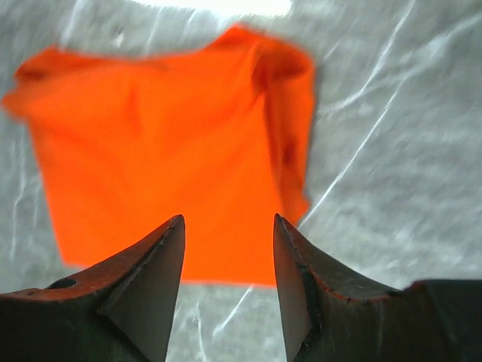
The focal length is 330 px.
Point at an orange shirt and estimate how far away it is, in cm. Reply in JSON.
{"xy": [174, 149], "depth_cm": 25.4}
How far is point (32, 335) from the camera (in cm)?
4.7
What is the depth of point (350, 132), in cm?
24.5
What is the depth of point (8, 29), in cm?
29.4
